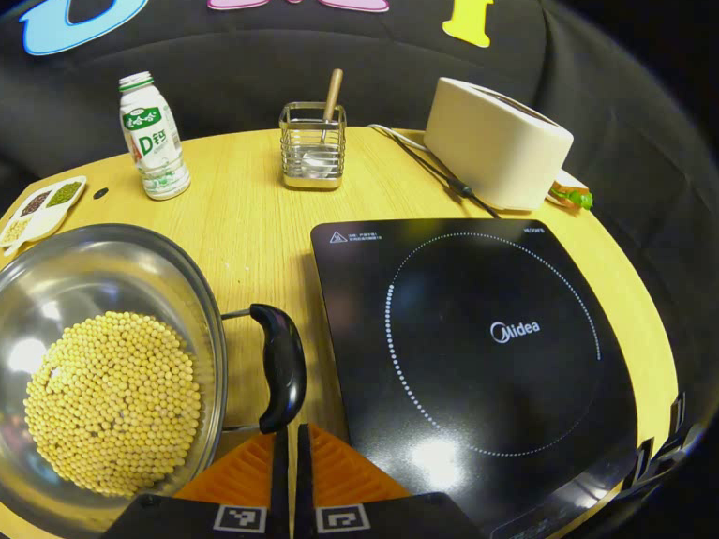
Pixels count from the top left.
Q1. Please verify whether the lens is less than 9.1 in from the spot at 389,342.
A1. yes

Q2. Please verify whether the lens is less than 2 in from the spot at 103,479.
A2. no

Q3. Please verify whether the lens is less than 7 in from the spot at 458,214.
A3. no

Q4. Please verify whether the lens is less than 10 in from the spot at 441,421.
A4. yes

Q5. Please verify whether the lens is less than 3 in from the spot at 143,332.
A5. no

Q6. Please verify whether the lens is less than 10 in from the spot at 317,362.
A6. yes

